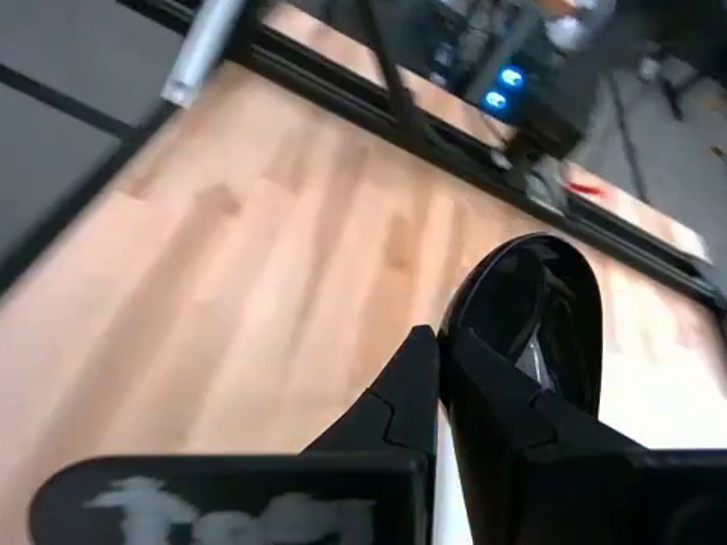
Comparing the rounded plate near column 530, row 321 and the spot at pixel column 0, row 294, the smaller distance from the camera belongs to the rounded plate near column 530, row 321.
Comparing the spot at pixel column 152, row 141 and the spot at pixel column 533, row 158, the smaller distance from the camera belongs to the spot at pixel column 152, row 141.
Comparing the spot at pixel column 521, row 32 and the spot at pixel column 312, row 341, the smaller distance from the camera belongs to the spot at pixel column 312, row 341.
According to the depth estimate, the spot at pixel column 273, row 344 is 38.6 cm from the camera.
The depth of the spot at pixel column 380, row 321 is 43.8 cm.
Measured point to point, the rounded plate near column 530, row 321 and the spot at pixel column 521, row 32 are 153.7 cm apart.
